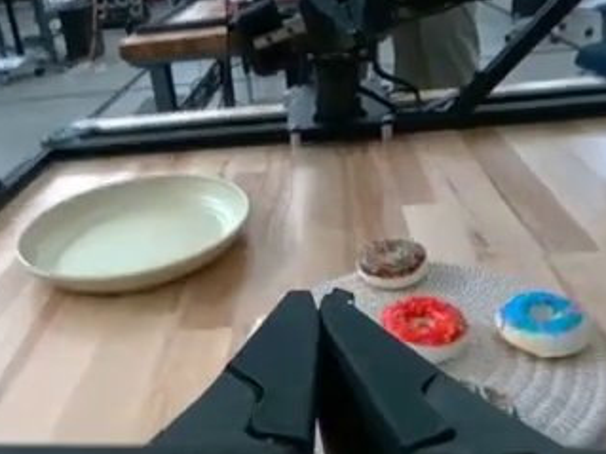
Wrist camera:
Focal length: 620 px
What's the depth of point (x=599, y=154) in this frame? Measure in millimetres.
Approximately 647 mm.

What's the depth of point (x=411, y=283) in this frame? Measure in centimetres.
It's 43.4 cm away.

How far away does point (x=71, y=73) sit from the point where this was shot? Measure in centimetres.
The camera is 493.6 cm from point (x=71, y=73).

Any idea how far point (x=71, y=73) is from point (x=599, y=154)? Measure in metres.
roughly 4.974 m

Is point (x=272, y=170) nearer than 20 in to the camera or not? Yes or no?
No.

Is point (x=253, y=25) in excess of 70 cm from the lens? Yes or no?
No.

